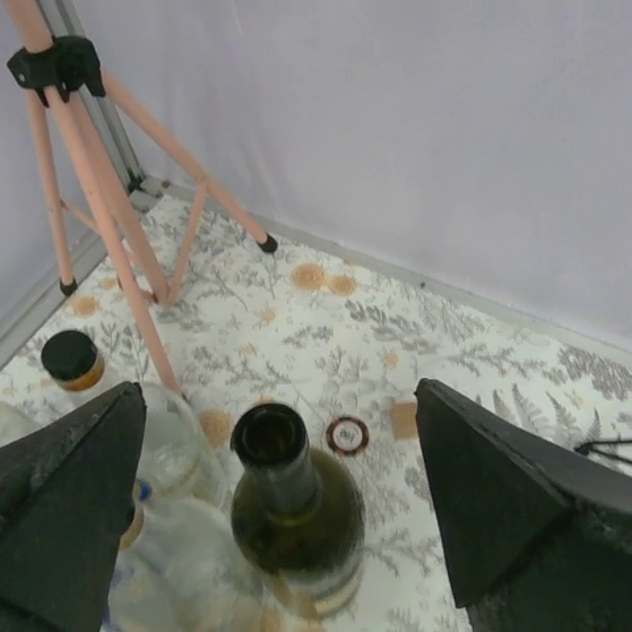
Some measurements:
The sideways correction needed to align the end effector with the bottle at (298, 512) is 0.008 m to the right.
To be level with the bottle at (298, 512), the gripper must still advance 0.021 m.
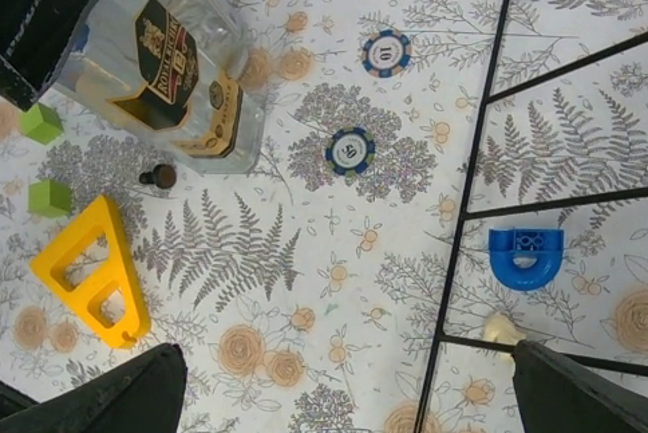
The sideways correction needed to align the end effector with the bottle at (154, 67) is 0.116 m to the left.
To be level with the bottle at (154, 67), the gripper must still advance 0.236 m.
